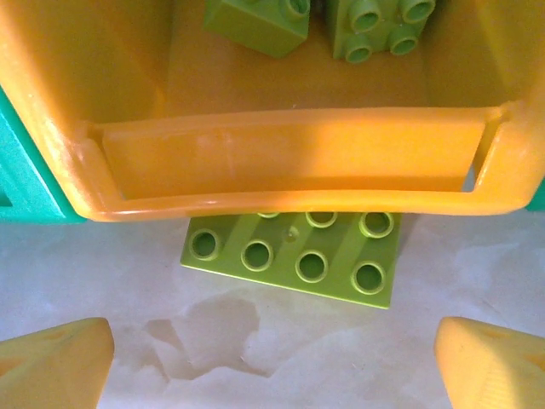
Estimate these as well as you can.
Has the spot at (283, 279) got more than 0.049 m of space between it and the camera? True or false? True
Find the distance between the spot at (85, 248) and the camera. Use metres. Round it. Approx. 0.13 m
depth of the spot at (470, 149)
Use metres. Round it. Approx. 0.08 m
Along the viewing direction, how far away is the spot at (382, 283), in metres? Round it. Approx. 0.10 m
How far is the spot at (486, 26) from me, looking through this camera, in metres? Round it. Approx. 0.09 m
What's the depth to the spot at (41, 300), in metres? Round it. Approx. 0.12 m
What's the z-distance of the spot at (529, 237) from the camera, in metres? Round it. Approx. 0.11 m
